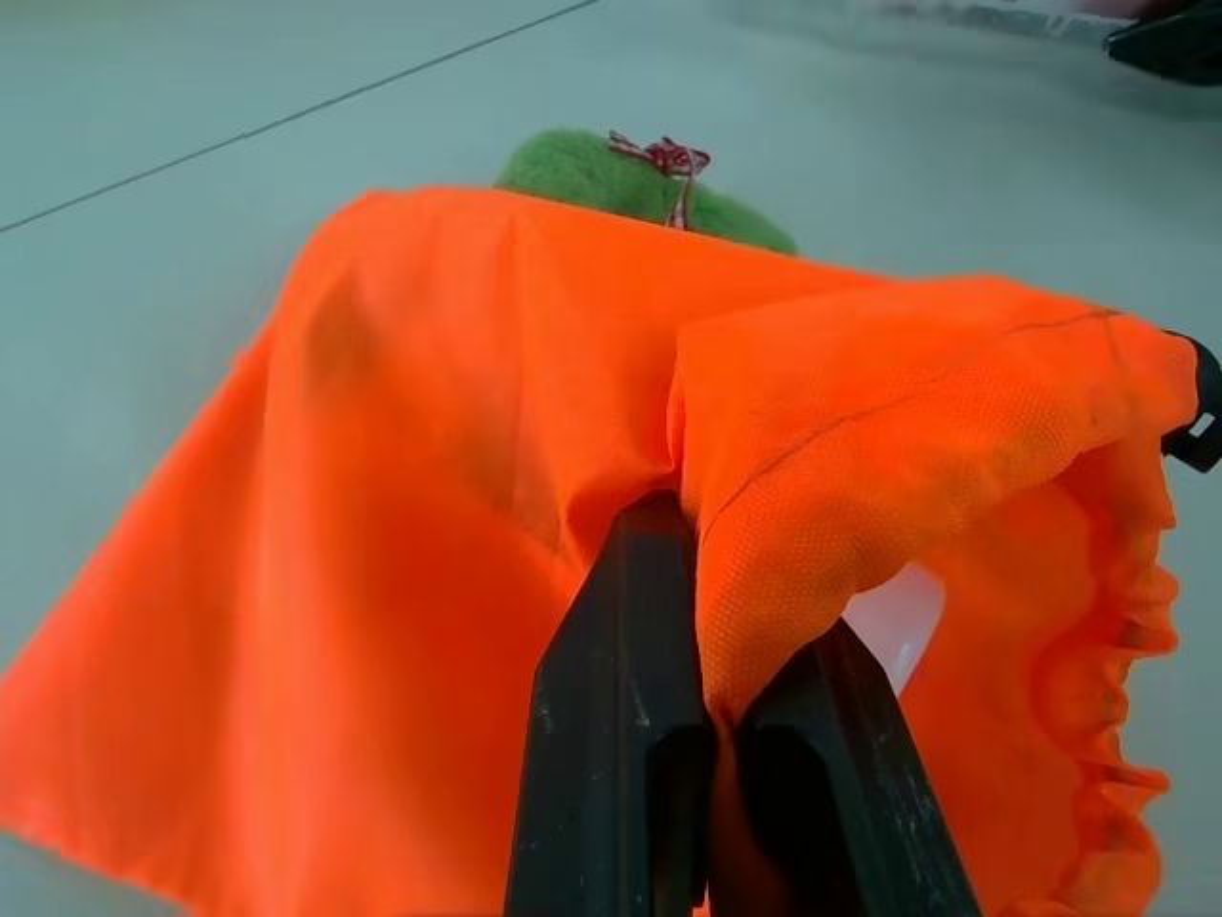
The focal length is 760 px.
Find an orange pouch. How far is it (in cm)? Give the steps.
Location: (476, 516)
Edge pixels: (100, 552), (1158, 552)
Size in the image = 1158 − 100 = 1058 px
Actual size ≈ 17.0 cm
Distance = focal length × actual size / size in the image = 760 × 17.0 / 1058 = 12.2 cm
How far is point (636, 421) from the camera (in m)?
0.090
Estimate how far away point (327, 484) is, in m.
0.118
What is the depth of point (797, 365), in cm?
7.3
